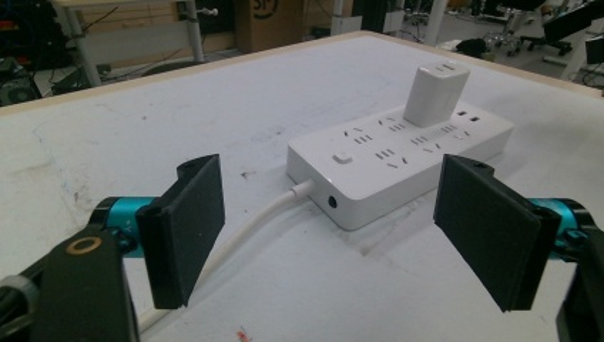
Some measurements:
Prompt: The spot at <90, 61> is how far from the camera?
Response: 1455 mm

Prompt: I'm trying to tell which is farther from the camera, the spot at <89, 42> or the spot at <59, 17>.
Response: the spot at <59, 17>

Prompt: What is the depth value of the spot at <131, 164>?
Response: 267 mm

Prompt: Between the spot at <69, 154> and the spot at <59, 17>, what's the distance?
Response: 2410 mm

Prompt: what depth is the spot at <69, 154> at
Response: 275 mm

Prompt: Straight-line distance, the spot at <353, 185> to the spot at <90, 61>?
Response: 1705 mm

